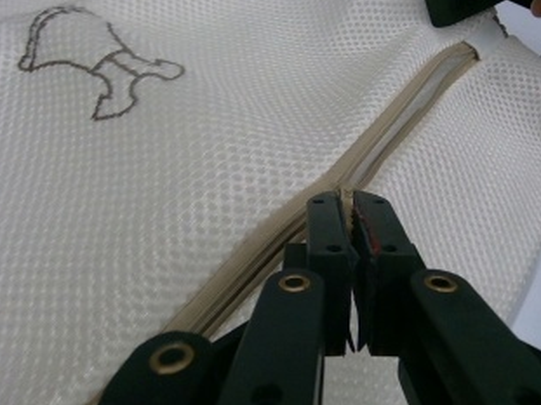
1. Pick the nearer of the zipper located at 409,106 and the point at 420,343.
point at 420,343
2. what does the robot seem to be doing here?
opening or closing a zipper
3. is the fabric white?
yes, the fabric is white.
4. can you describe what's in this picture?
a dark gripper is at a beige zipper on white mesh fabric that has a dark stitched outline in one corner.
